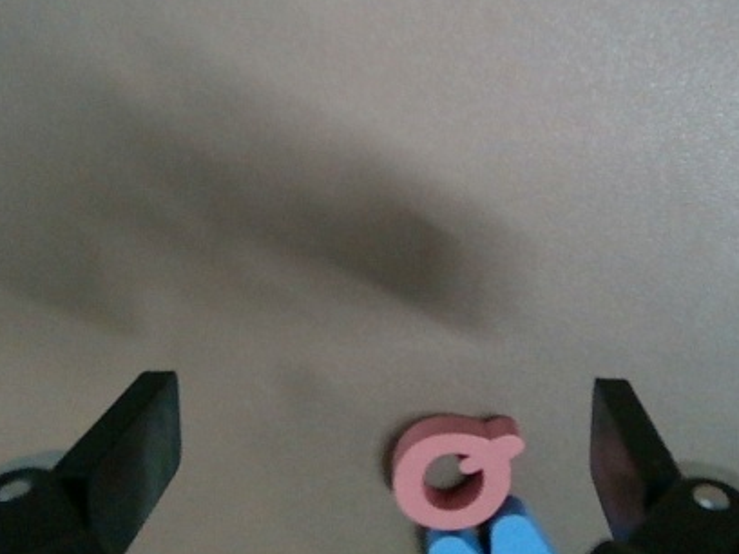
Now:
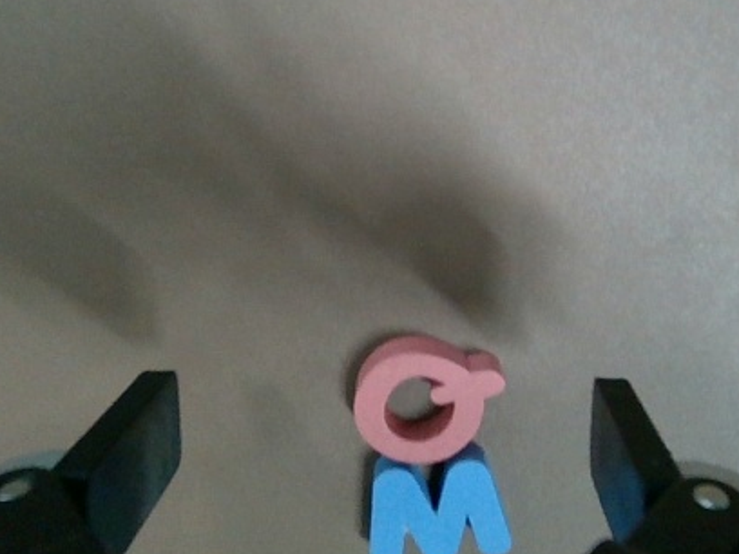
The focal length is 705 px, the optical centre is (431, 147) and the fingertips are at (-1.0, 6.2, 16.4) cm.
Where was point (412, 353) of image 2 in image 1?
[436, 435]
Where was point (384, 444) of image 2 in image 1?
[430, 517]
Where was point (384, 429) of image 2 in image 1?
[426, 505]
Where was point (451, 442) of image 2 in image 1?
[489, 504]
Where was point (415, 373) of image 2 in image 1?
[442, 452]
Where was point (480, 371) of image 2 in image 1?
[499, 436]
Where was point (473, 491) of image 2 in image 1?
[521, 541]
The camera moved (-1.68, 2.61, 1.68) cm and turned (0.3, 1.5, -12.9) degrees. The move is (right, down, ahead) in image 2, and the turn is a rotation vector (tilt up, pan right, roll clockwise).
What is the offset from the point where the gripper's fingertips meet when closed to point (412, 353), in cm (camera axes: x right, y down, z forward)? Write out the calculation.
Same point in image 1: (436, 435)
Lens distortion: small
Corrected for the turn = (436, 435) rotated by (-0.3, -1.5, 12.9) degrees = (353, 431)
Parallax in y = 431 - 353 = 78 px
Pixels from centre = 431 - 147 = 284 px
Depth = (focal length × move down - pixels from centre × move ahead) / parallax = (705 × 2.61 - 284 × 1.68) / 78 = (1840.05 - 477.12) / 78 = 1362.93 / 78 = 17.5 cm
Right of the camera = (x - centre x) × depth / focal length = (412 - 431) × 17.5 / 705 = -0.5 cm
Down from the camera = (y - centre y) × depth / focal length = (353 - 147) × 17.5 / 705 = 5.1 cm
Offset = (right, down, depth) - fingertips = (-0.5, 5.1, 17.5) - (-1.0, 6.2, 16.4) = (0.5, -1.1, 1.1) cm
Between the fingers? maybe
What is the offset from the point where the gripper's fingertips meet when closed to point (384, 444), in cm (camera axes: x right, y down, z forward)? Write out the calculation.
Same point in image 1: (430, 517)
Lens distortion: small
Corrected for the turn = (430, 517) rotated by (-0.3, -1.5, 12.9) degrees = (328, 511)
Parallax in y = 511 - 444 = 67 px
Pixels from centre = 511 - 147 = 364 px
Depth = (focal length × move down - pixels from centre × move ahead) / parallax = (705 × 2.61 - 364 × 1.68) / 67 = (1840.05 - 611.52) / 67 = 1228.53 / 67 = 18.3 cm
Right of the camera = (x - centre x) × depth / focal length = (384 - 431) × 18.3 / 705 = -1.2 cm
Down from the camera = (y - centre y) × depth / focal length = (444 - 147) × 18.3 / 705 = 7.7 cm
Offset = (right, down, depth) - fingertips = (-1.2, 7.7, 18.3) - (-1.0, 6.2, 16.4) = (-0.2, 1.5, 1.9) cm
Between the fingers? no
